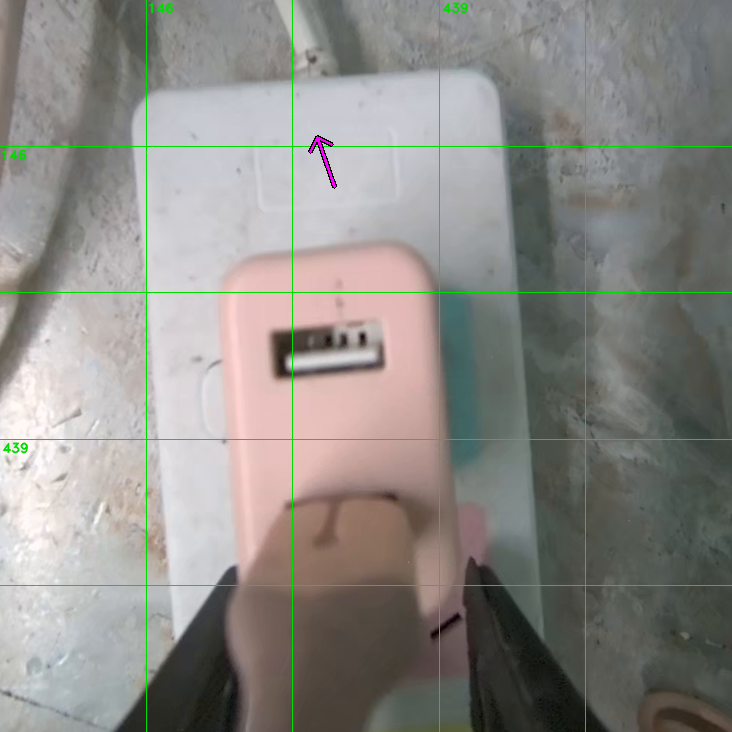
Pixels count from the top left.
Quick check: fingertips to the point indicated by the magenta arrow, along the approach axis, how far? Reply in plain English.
4.4 cm.
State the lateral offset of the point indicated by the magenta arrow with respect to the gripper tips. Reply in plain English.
Roughly 0.6 cm to the left for the point indicated by the magenta arrow.
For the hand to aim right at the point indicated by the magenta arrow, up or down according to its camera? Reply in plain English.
Shift up.
